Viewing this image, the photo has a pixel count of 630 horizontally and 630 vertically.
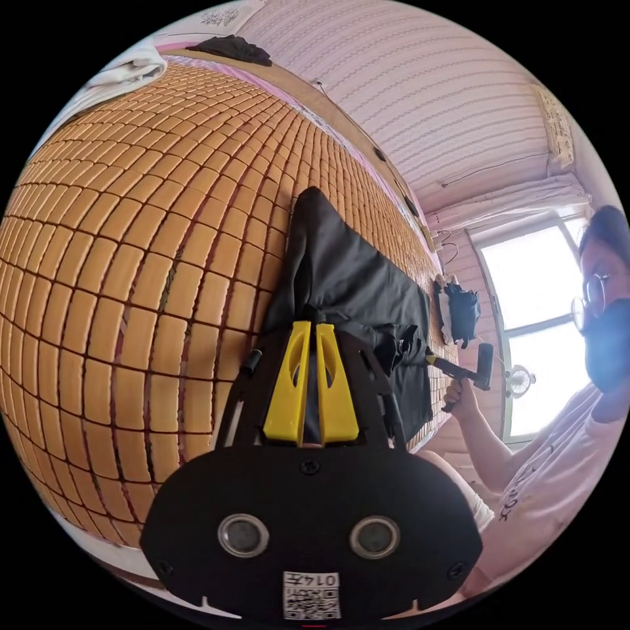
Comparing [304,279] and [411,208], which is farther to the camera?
[411,208]

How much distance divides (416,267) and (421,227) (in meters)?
0.714

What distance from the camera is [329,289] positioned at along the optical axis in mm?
222

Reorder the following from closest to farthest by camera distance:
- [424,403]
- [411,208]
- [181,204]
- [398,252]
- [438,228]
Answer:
[181,204] < [424,403] < [398,252] < [411,208] < [438,228]

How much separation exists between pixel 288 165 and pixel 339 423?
0.334 m

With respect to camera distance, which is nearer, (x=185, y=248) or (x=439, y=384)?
(x=185, y=248)

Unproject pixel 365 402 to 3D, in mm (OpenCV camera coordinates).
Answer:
(20, 33, 71)

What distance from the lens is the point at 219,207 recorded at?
142 millimetres

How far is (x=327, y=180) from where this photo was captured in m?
0.304

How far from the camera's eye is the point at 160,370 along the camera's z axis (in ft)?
0.308

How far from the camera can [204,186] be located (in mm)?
131

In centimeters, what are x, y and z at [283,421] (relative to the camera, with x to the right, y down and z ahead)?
(-1.3, 3.8, 6.4)

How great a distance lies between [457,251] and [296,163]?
81.28 inches

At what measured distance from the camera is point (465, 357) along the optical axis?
131.0cm

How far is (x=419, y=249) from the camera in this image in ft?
2.443

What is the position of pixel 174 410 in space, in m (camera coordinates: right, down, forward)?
(-0.096, 0.060, 0.094)

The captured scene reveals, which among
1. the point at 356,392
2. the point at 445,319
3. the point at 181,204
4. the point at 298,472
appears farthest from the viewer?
the point at 445,319

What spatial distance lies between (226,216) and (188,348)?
123 mm

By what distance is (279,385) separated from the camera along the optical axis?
0.078m

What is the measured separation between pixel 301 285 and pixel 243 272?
5.9 cm

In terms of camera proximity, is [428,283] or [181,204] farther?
[428,283]

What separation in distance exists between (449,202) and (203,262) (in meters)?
2.456

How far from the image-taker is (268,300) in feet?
0.534
